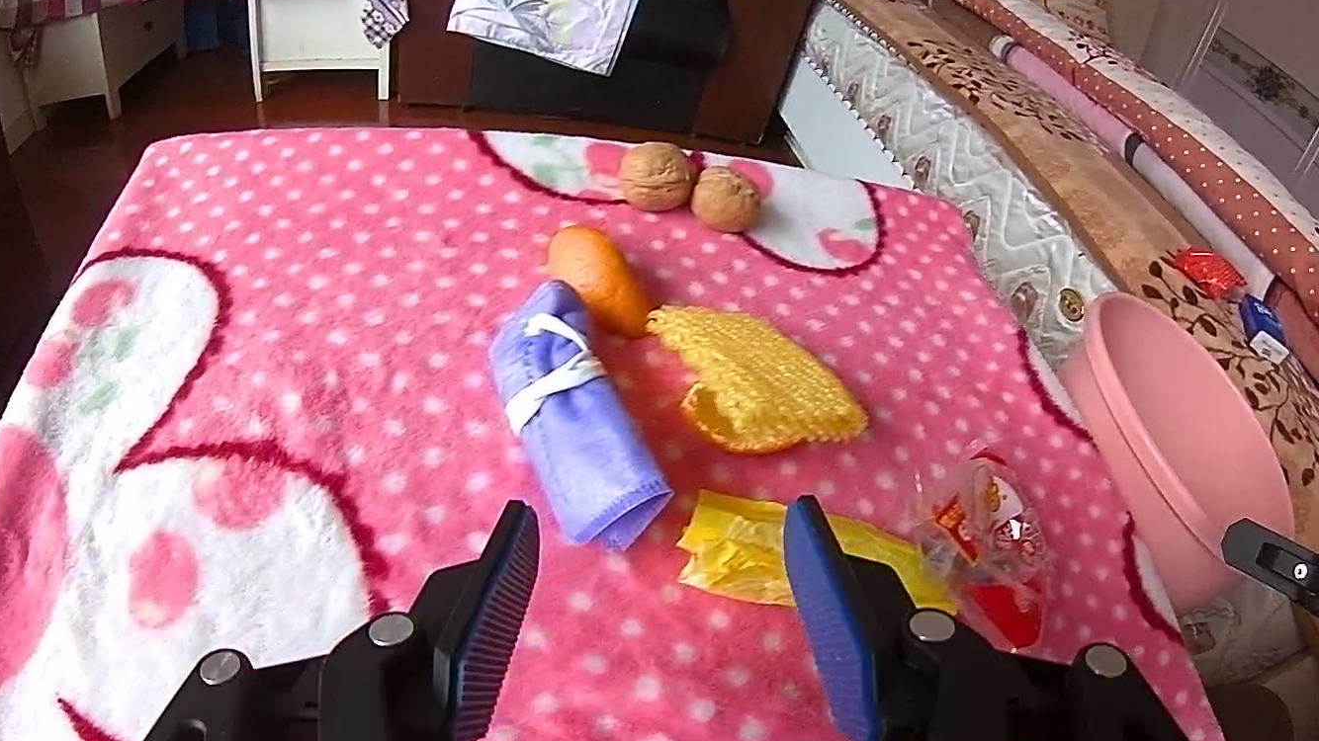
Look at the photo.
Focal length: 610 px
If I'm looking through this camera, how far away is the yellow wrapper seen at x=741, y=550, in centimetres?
About 16.6 centimetres from the camera.
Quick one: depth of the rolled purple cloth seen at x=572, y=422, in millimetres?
It's about 180 millimetres away.
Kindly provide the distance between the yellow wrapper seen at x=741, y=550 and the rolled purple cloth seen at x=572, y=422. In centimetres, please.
6.2 centimetres
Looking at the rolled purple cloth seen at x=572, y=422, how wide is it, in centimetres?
That'd be about 3.4 centimetres.
